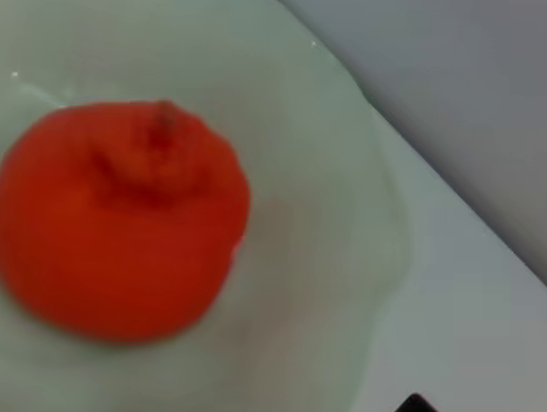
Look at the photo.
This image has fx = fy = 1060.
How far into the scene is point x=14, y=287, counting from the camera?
0.344 m.
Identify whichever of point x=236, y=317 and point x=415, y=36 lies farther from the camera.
Point x=415, y=36.
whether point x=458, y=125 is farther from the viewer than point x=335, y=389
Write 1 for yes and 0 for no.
1
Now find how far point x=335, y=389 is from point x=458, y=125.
0.130 m.
